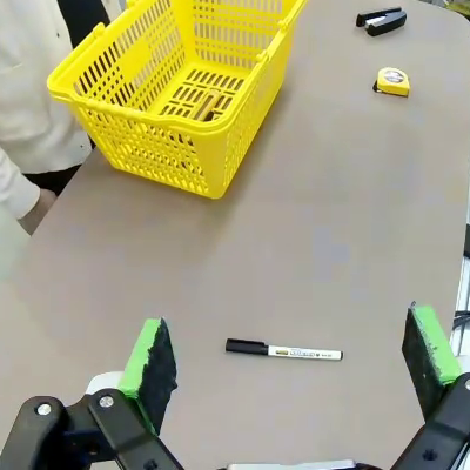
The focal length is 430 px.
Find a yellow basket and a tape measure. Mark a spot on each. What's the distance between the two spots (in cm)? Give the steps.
Yellow basket: pixel (172, 87), depth: about 73.3 cm
Tape measure: pixel (394, 81), depth: about 73.6 cm
Offset across the image: about 40.2 cm
Depth offset = 73.6 - 73.3 = 0.3 cm
Distance = sqrt(offset across the image^2 + depth offset^2) = sqrt(40.2^2 + 0.3^2) = 40.2 cm
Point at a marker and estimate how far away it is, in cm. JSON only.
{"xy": [234, 346], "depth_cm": 47.5}
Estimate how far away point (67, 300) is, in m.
0.51
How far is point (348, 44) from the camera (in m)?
0.84
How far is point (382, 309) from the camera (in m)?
0.51
